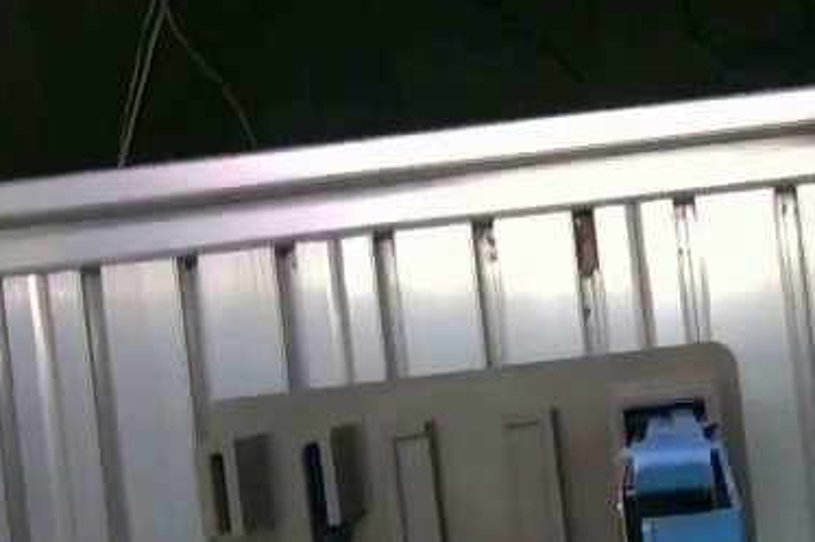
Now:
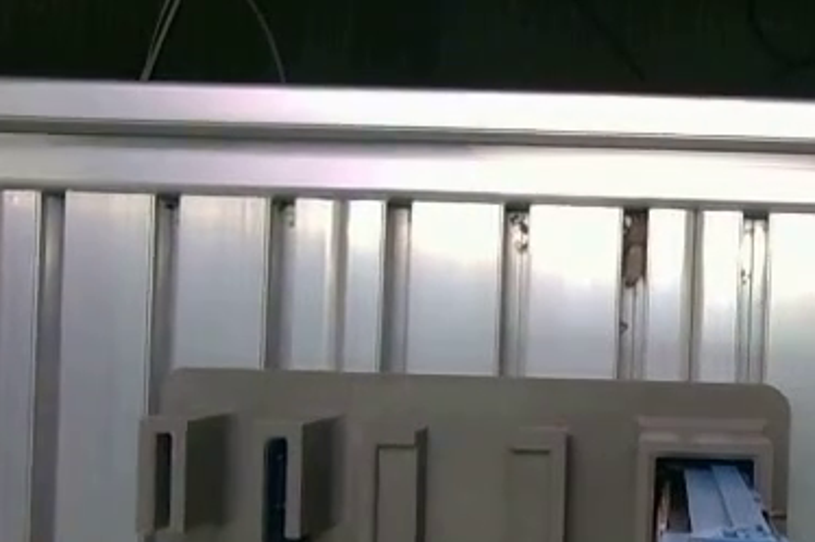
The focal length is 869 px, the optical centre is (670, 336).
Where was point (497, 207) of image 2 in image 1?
[466, 226]
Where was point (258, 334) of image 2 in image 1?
[280, 362]
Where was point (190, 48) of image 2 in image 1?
[162, 124]
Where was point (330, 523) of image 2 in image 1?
[364, 510]
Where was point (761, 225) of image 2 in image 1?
[690, 208]
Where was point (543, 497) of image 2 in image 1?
[539, 461]
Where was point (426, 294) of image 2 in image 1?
[416, 308]
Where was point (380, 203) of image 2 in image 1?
[366, 237]
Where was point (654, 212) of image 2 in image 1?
[598, 210]
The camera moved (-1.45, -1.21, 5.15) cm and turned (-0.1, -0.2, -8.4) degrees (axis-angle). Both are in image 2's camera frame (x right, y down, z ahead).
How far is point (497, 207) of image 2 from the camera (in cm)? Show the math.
Same point in image 1: (466, 226)
Lens distortion: small
Corrected for the turn = (466, 226) rotated by (0.1, 0.2, 8.4) degrees = (487, 196)
Shift in y = 196 - 207 = -11 px
Pixels from centre = 196 - 336 = -140 px
Depth = (focal length * move down - pixels from centre * move ahead) / shift = (869 * (-1.21) - (-140) * 5.15) / (-11) = (-1051.49 - (-721)) / (-11) = -330.49 / (-11) = 30.0 cm
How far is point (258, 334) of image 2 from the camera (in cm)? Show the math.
Same point in image 1: (280, 362)
Lens distortion: small
Corrected for the turn = (280, 362) rotated by (0.1, 0.2, 8.4) degrees = (284, 304)
Shift in y = 304 - 334 = -30 px
Pixels from centre = 304 - 336 = -32 px
Depth = (focal length * move down - pixels from centre * move ahead) / shift = (869 * (-1.21) - (-32) * 5.15) / (-30) = (-1051.49 - (-164.8)) / (-30) = -886.69 / (-30) = 29.6 cm
